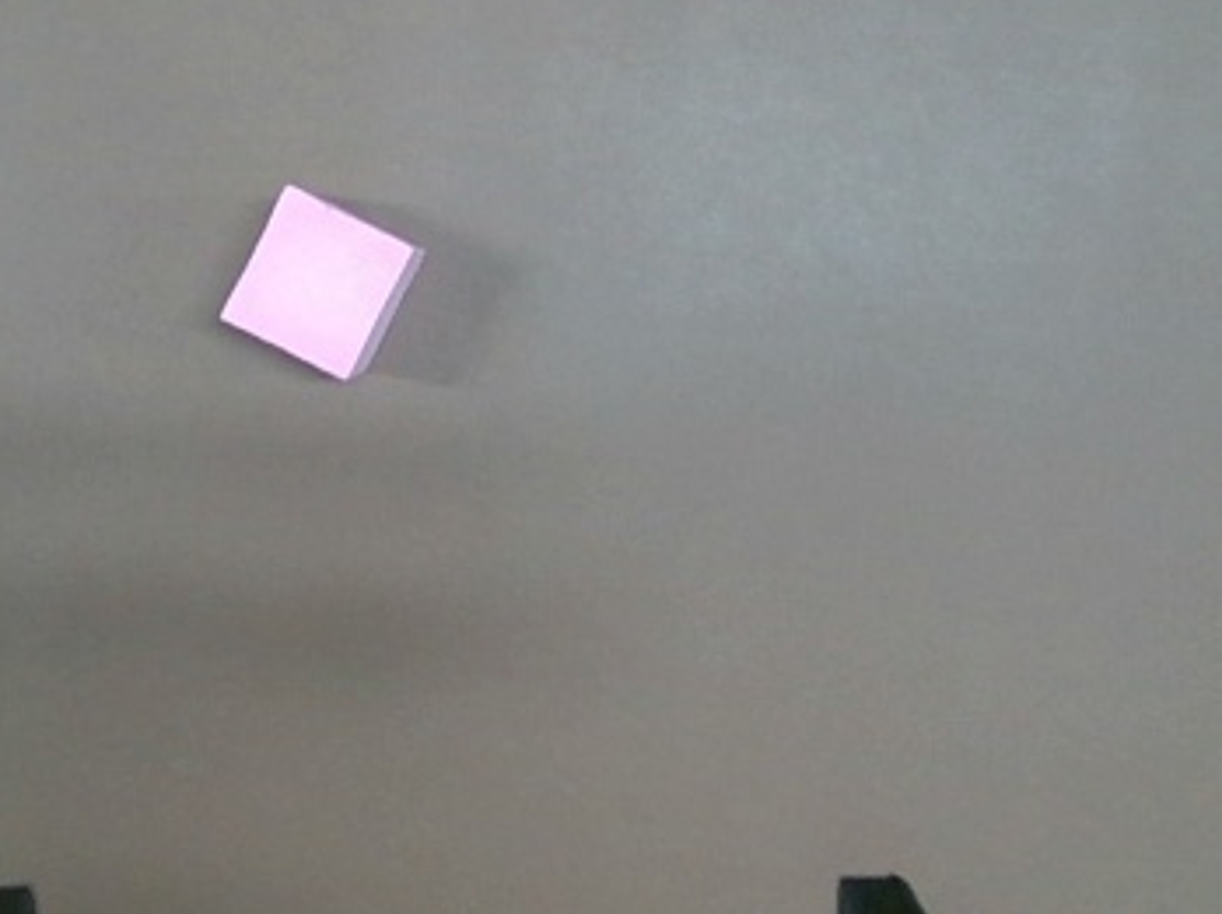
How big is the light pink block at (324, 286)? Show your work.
Real size ≈ 6.2 cm
Opposite edges: (256, 252), (391, 319)
Size in pixels = √((391 − 256)² + (319 − 252)²) = 151 px
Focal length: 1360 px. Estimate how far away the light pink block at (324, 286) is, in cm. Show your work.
Distance = focal length × real size / size in pixels = 1360 × 6.2 / 151 = 55.8 cm
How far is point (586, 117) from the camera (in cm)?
60.6
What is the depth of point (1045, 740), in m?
0.627
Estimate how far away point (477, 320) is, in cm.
61.8
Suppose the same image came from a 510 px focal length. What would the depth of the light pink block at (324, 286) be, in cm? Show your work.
Distance = focal length × real size / size in pixels = 510 × 6.2 / 151 = 20.9 cm
